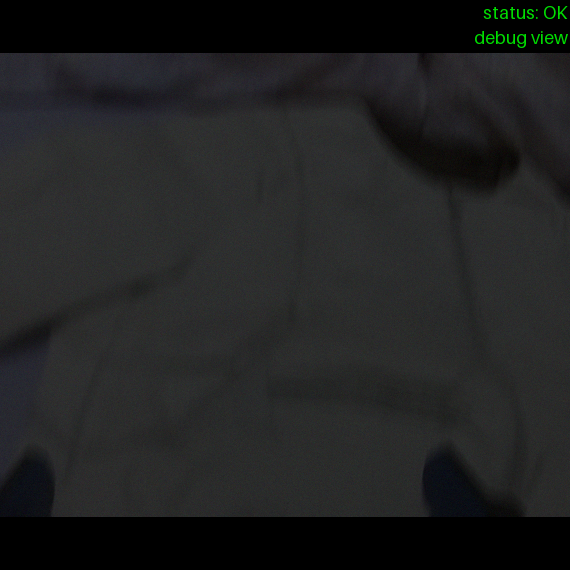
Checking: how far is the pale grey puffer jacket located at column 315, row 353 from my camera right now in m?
0.257
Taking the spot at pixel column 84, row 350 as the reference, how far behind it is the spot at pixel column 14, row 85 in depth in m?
0.177
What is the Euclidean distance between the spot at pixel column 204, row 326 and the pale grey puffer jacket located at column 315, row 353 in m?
0.071
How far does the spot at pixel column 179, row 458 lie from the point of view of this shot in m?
0.220
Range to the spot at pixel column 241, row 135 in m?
0.403
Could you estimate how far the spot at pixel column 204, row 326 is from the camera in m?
0.271
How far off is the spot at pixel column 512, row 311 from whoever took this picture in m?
0.348
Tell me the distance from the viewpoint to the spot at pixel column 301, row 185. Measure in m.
0.383
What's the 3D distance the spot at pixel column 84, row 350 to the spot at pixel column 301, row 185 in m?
0.228
